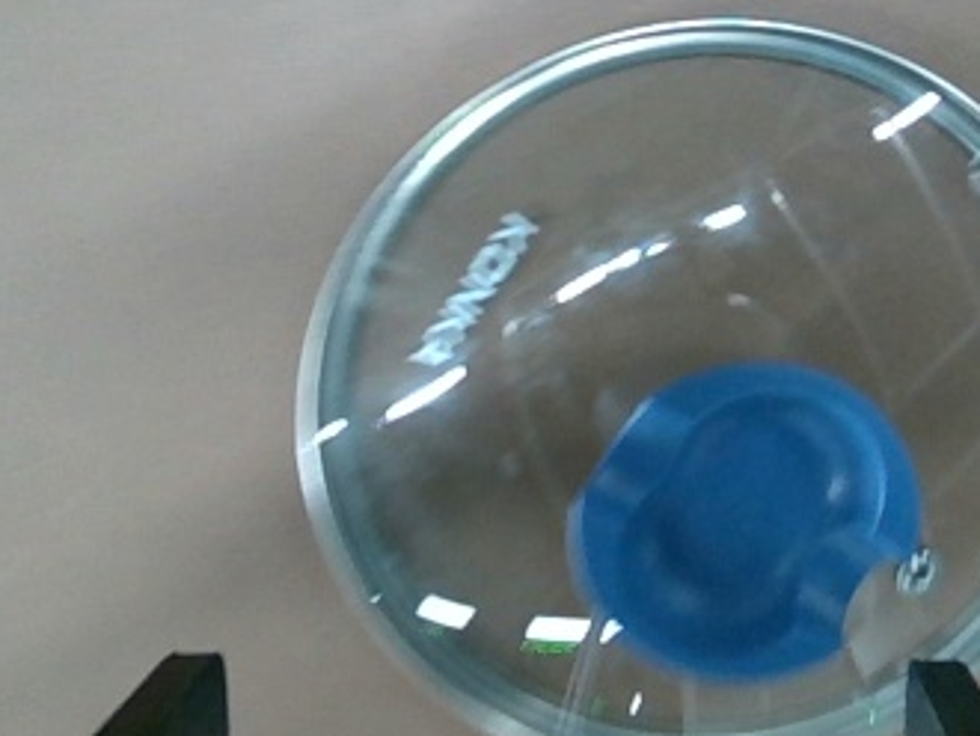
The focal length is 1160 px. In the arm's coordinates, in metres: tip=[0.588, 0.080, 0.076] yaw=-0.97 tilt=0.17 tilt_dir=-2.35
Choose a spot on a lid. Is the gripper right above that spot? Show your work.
Lid: pixel (586, 508)
Spot straight below the gripper: (579, 532)
Error right in the picture ~ 0.001 m
Error up in the picture ~ 0.004 m
Picture right, in the arm's axes = (cos(yaw), sin(yaw)) = (cos(-0.97), sin(-0.97)) = (0.565, -0.825)
Picture up, in the arm's axes = (-sin(yaw), cos(yaw)) = (0.825, 0.565)
Move = error right * picture right + error up * picture up = 0.001 * (0.565, -0.825) + 0.004 * (0.825, 0.565) = (0.004, 0.001) m
Goal = tip + move = (0.588, 0.080) + (0.004, 0.001) = (0.592, 0.081) m
Length of the move = sqrt(0.004**2 + 0.001**2) = 0.004 m
Lined up (within 0.02 m)? 0.004 < 0.02, so yes
